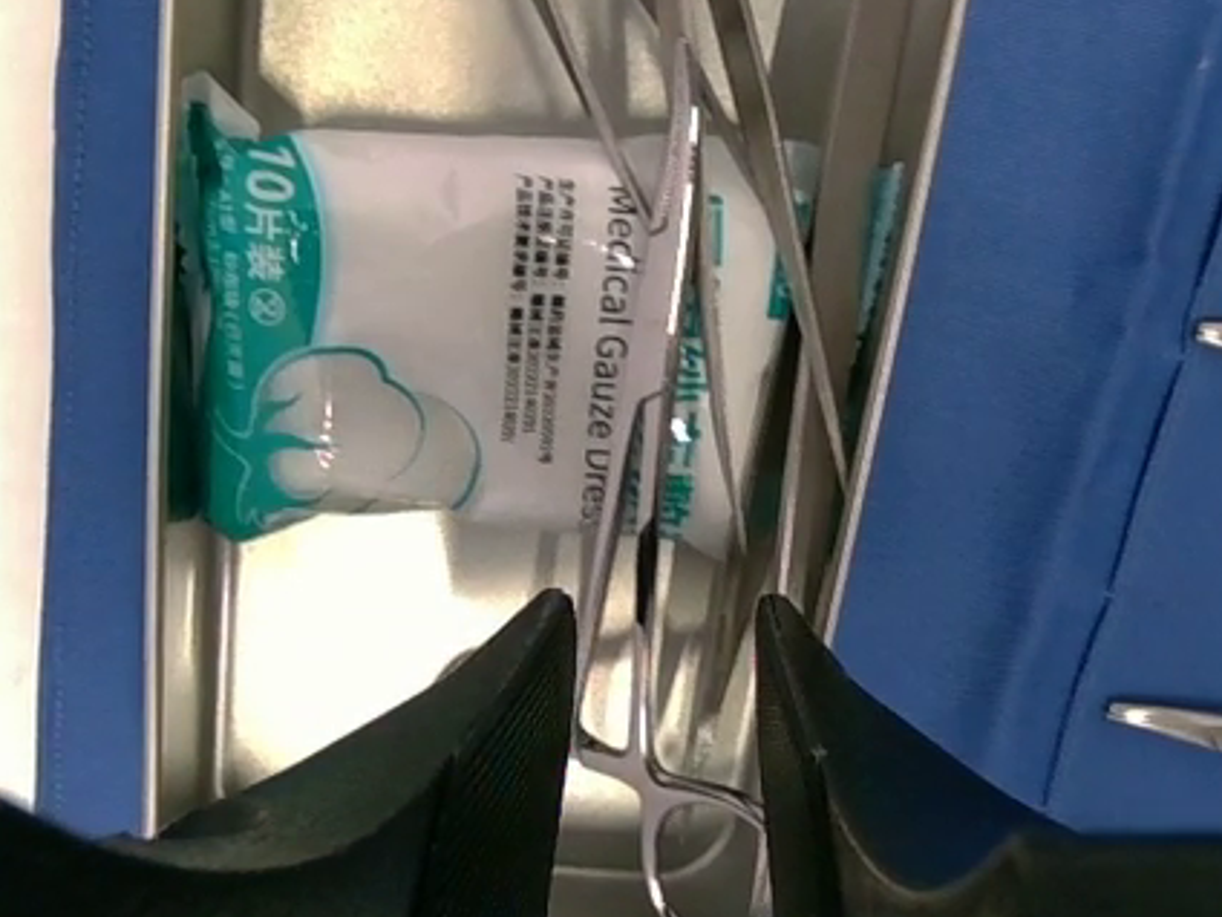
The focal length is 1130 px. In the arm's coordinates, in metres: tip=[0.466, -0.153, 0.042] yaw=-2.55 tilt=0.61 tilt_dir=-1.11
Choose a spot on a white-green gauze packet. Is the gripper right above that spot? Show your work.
White-green gauze packet: pixel (410, 333)
Going straight down, the gripper lands at: (659, 586)
Gap right in the picture ≈ -0.031 m
Gap up in the picture ≈ 0.036 m
Picture right, in the arm's axes = (cos(yaw), sin(yaw)) = (cos(-2.55), sin(-2.55)) = (-0.830, -0.558)
Picture up, in the arm's axes = (-sin(yaw), cos(yaw)) = (0.558, -0.830)
Move = gap right · picture right + gap up · picture up = -0.031 · (-0.830, -0.558) + 0.036 · (0.558, -0.830) = (0.046, -0.013) m
New position = tip + move = (0.466, -0.153) + (0.046, -0.013) = (0.512, -0.166) m
Length of the move = √(0.046² + (-0.013)²) = 0.048 m
Lined up (within 0.02 m)? 0.048 ≥ 0.02, so no
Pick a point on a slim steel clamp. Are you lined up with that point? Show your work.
Slim steel clamp: pixel (661, 333)
Going straight down, the gripper lands at: (659, 586)
Gap right in the picture ≈ 0.000 m
Gap up in the picture ≈ 0.036 m
Picture right, in the arm's axes = (cos(yaw), sin(yaw)) = (cos(-2.55), sin(-2.55)) = (-0.830, -0.558)
Picture up, in the arm's axes = (-sin(yaw), cos(yaw)) = (0.558, -0.830)
Move = gap right · picture right + gap up · picture up = 0.000 · (-0.830, -0.558) + 0.036 · (0.558, -0.830) = (0.020, -0.030) m
New position = tip + move = (0.466, -0.153) + (0.020, -0.030) = (0.486, -0.183) m
Length of the move = √(0.020² + (-0.030)²) = 0.036 m
Lined up (within 0.02 m)? 0.036 ≥ 0.02, so no
